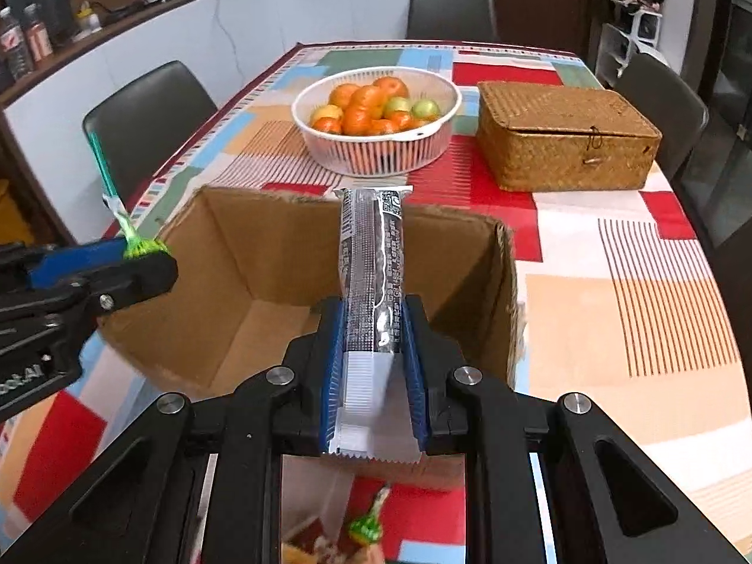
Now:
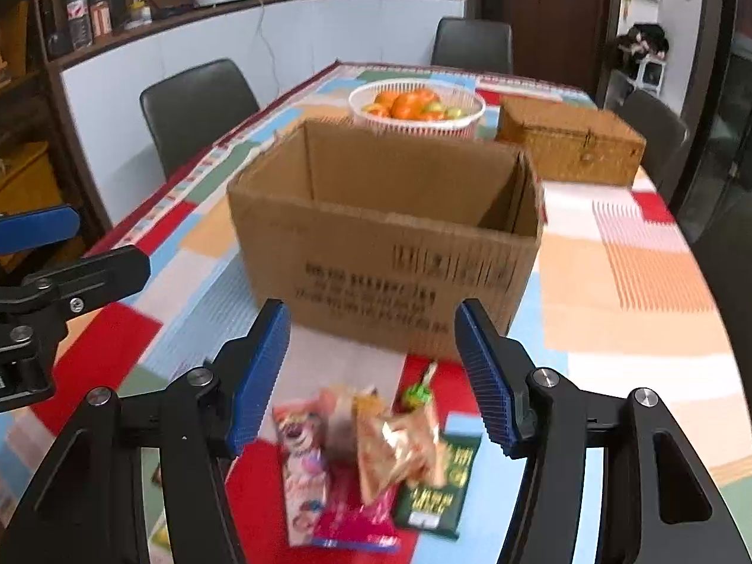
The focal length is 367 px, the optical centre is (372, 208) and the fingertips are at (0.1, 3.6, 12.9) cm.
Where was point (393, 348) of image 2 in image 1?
[340, 467]
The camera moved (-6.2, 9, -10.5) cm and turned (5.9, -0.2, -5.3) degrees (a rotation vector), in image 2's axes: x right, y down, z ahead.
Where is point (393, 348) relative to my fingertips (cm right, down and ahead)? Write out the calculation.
Same point in image 1: (340, 467)
Lens distortion: too large to triangulate
Estimated depth: about 30.6 cm
Right of the camera: about 1.9 cm
Down from the camera: about 12.3 cm
From the fingertips = (right, down, depth) - fingertips = (1.9, 12.3, 30.6) - (0.1, 3.6, 12.9) = (1.8, 8.7, 17.7) cm
If I closed now, would that point be between the fingertips? no
